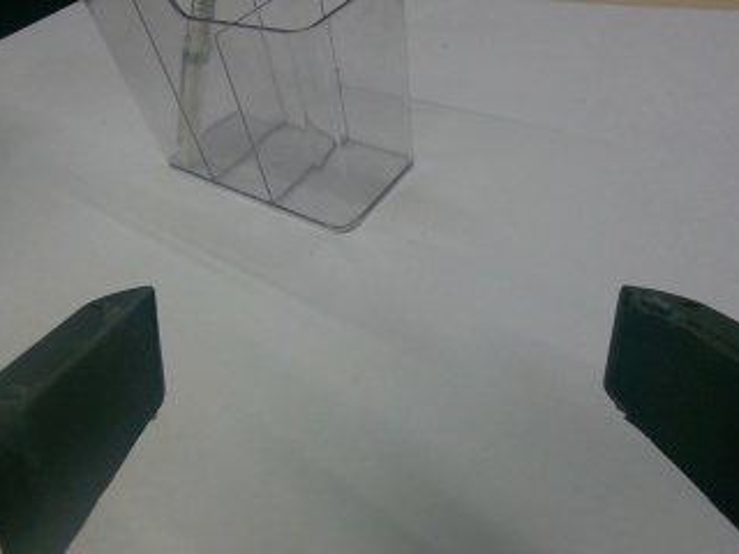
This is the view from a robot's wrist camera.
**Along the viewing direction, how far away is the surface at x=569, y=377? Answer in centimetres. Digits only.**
16.0

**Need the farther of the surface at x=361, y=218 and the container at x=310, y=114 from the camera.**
surface at x=361, y=218

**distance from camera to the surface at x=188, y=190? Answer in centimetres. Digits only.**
25.2

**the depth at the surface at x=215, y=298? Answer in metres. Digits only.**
0.200

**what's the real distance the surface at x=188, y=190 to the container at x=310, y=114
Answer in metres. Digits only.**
0.109

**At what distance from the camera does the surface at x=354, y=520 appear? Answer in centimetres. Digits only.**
13.9

